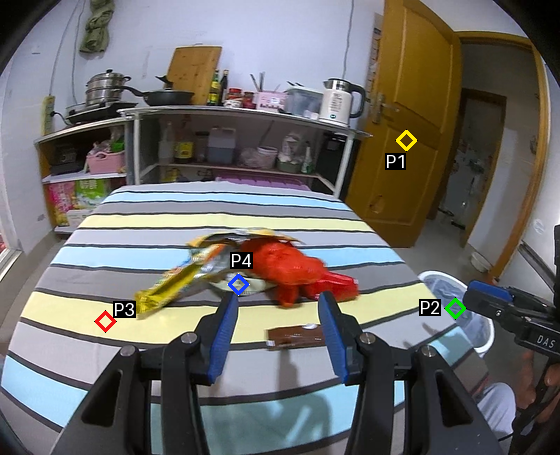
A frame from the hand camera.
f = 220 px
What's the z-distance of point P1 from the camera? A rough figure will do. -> About 40 inches.
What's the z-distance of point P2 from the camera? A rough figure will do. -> About 15 inches.
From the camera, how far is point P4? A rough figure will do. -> About 9 inches.
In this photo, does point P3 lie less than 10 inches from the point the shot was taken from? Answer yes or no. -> Yes.
